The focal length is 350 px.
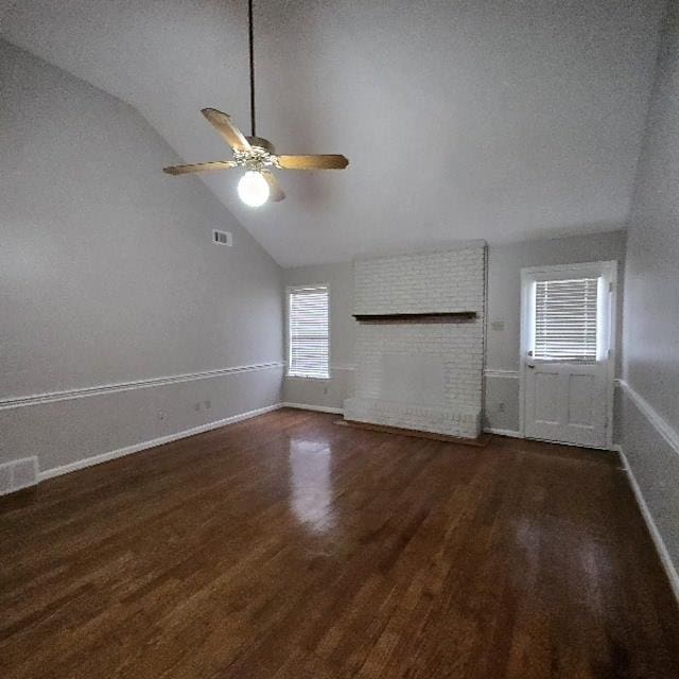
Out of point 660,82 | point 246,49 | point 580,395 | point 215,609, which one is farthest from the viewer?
point 580,395

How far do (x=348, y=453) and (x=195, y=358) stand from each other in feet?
7.87

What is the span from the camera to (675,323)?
1.90m

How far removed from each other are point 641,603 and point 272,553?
2.02 meters

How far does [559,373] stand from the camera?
14.0 feet

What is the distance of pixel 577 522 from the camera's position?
2.57 meters

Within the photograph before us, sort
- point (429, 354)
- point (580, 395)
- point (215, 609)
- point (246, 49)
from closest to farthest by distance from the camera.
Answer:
point (215, 609) < point (246, 49) < point (580, 395) < point (429, 354)

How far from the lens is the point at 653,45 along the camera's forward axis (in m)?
2.27

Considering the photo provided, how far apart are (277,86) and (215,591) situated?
383 cm

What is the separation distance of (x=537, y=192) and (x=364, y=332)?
2.92 metres

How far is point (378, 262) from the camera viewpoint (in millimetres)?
5461

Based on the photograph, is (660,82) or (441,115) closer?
(660,82)

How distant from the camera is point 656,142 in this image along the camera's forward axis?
2447mm

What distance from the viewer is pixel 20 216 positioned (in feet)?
10.1

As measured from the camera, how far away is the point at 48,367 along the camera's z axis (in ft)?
10.8

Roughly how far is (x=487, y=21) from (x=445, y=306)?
314 cm

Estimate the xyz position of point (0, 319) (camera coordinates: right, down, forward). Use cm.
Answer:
(-289, -17, 298)

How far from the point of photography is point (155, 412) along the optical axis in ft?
13.9

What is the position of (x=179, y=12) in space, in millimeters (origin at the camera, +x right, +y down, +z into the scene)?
(-1201, -2462, 2633)

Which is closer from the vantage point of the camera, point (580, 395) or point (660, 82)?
point (660, 82)

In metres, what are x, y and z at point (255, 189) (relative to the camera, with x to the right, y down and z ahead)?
(-0.54, -0.95, 2.23)

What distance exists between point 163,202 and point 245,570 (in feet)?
13.3

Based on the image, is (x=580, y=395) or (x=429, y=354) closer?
(x=580, y=395)
